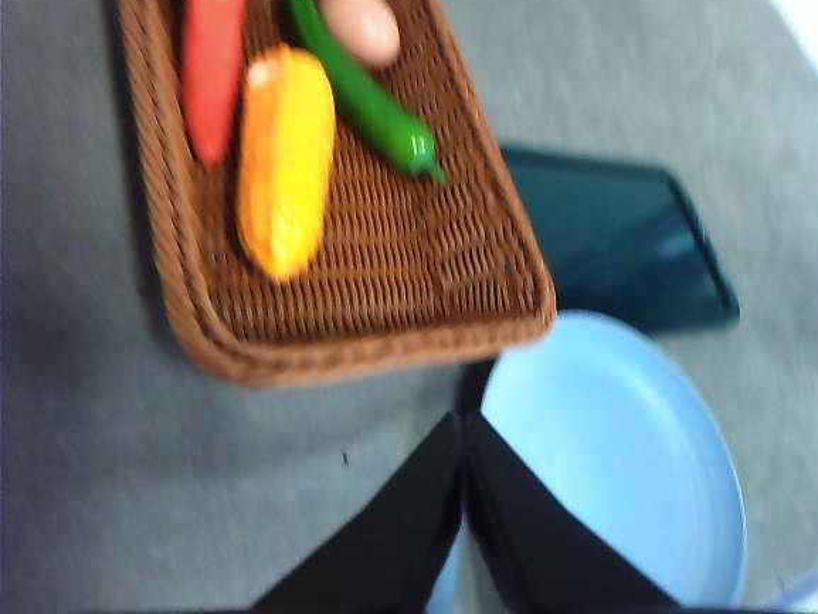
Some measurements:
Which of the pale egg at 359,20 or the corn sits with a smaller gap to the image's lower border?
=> The corn
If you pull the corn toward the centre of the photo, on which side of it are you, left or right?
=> Right
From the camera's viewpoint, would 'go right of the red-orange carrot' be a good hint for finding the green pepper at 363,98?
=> Yes
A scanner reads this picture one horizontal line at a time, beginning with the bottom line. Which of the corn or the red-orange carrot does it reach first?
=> The corn
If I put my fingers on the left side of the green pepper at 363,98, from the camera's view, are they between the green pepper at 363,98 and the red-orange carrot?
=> Yes
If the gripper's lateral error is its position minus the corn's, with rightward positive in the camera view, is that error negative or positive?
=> Positive
